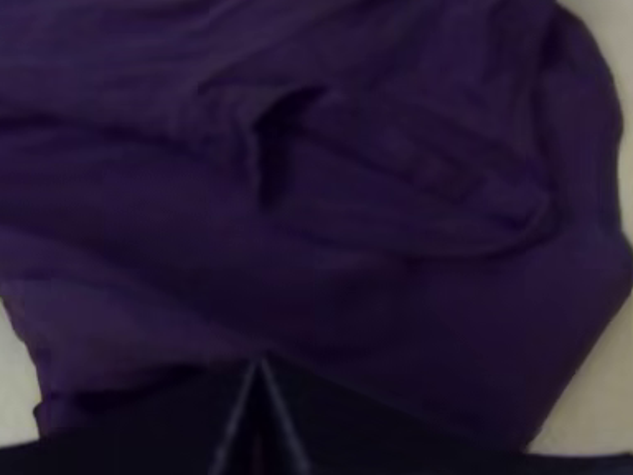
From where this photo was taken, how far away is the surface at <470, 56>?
Approx. 10 in.
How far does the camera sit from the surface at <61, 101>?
Approx. 11 in.
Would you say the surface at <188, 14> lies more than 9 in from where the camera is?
Yes.
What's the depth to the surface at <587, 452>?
Approx. 9 in.
